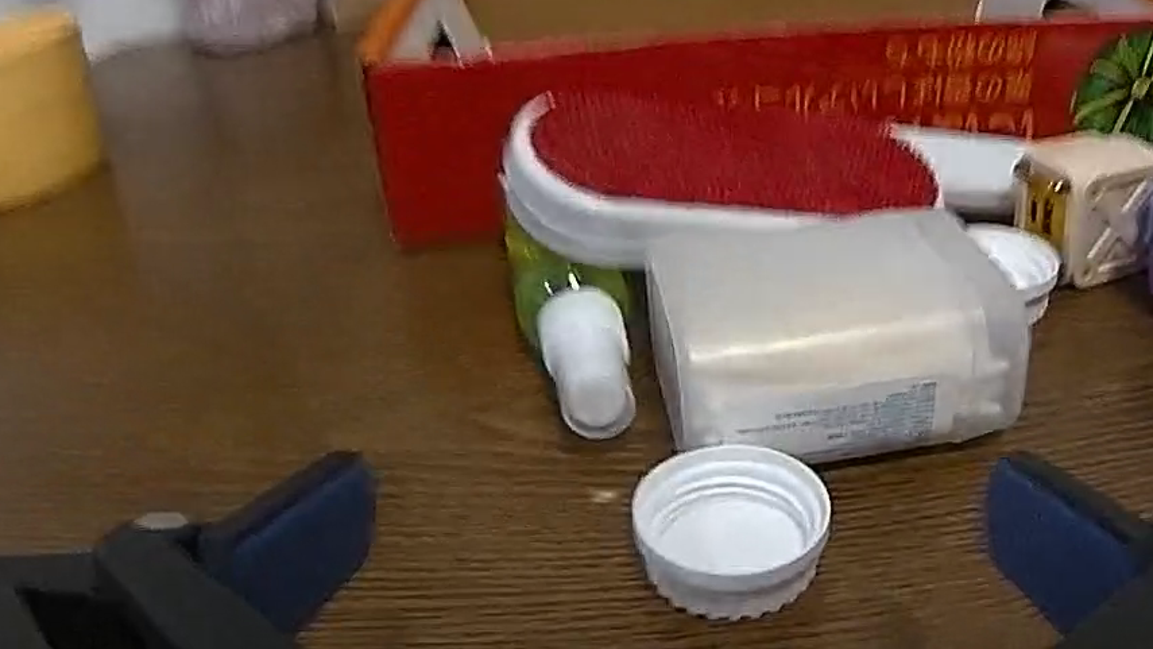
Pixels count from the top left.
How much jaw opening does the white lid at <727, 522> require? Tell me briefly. Close to 3.9 cm.
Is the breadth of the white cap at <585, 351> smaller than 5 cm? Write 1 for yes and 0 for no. 1
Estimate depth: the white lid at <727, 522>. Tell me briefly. Somewhere near 19.7 cm.
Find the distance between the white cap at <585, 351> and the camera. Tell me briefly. 24.4 cm or so.
